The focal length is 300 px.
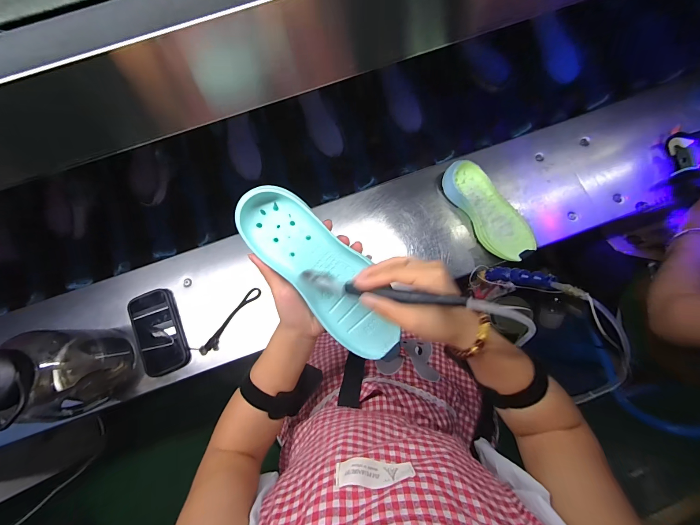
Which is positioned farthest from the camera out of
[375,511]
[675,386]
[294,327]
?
[675,386]

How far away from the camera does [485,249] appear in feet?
1.991

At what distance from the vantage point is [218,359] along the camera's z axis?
1.941ft

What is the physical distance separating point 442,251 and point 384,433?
383 millimetres

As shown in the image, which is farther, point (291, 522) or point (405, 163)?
point (405, 163)

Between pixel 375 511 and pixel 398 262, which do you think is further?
pixel 398 262

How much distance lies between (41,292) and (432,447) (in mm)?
843

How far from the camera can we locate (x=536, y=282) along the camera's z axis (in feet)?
1.572

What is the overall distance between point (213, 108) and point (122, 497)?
171.9 cm

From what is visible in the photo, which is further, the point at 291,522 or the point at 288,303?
the point at 288,303

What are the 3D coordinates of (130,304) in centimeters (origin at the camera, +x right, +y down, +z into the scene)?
(-42.4, 8.1, 58.5)

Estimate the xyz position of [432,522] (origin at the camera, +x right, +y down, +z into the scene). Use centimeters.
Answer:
(5.5, 17.5, 20.4)

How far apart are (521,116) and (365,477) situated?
0.796m

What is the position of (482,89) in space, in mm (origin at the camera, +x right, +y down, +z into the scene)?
(295, -386, 677)

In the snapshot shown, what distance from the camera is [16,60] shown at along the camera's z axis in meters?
0.212

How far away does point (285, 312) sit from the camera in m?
0.341

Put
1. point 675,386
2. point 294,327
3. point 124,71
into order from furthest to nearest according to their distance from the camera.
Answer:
point 675,386 → point 124,71 → point 294,327

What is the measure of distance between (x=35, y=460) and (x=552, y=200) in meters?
1.689

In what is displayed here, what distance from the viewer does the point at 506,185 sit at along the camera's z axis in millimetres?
644

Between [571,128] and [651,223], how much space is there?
1.119 feet

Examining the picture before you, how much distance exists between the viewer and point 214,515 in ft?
0.871

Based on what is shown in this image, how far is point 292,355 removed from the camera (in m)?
0.362

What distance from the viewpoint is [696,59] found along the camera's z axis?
716mm
